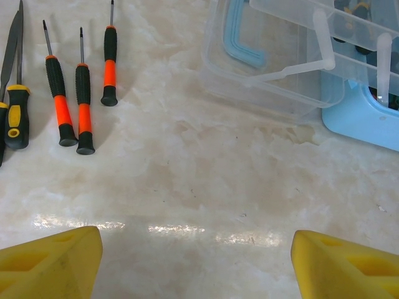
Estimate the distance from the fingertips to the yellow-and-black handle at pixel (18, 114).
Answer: ~0.205 m
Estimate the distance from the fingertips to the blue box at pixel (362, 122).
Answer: ~0.261 m
